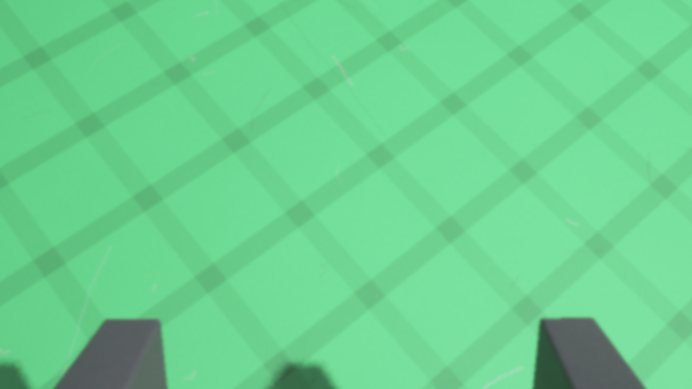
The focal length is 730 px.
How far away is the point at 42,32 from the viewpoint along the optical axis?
230 mm

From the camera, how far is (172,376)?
0.186 metres

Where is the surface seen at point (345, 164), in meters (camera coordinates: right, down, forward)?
(0.000, -0.009, 0.216)

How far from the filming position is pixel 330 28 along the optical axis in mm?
238

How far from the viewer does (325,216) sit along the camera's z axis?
208 mm

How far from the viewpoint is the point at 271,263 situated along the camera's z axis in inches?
7.91

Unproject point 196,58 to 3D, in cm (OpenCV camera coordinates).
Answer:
(-4.7, -4.3, 22.9)

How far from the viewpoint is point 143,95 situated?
0.222 metres

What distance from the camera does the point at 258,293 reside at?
7.76 inches

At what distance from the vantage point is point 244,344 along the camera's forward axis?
7.51 inches

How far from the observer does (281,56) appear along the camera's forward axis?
0.760ft

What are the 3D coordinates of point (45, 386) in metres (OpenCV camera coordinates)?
(-0.075, 0.048, 0.183)
